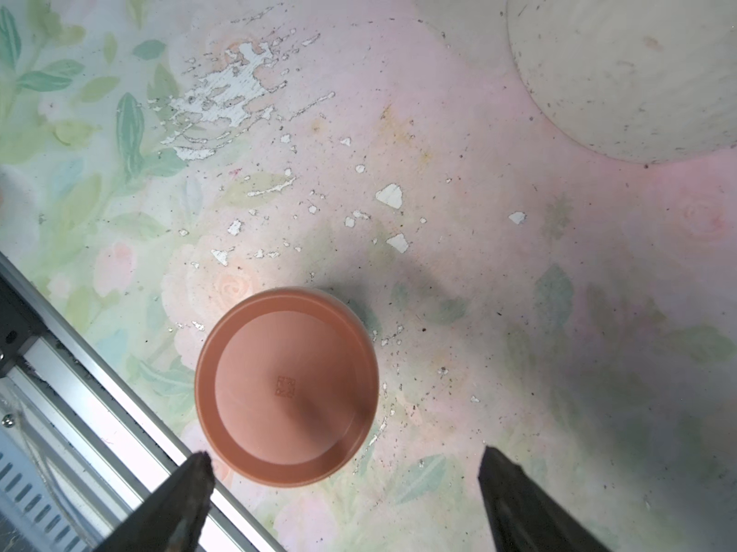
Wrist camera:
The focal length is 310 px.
**Question:** How much distance separates the camera from the reddish-brown lid at (x=287, y=366)?
**Answer:** About 132mm

**Question:** Which direction, left or right, aligns the end effector with the reddish-brown lid at (x=287, y=366)?
**Answer:** Left

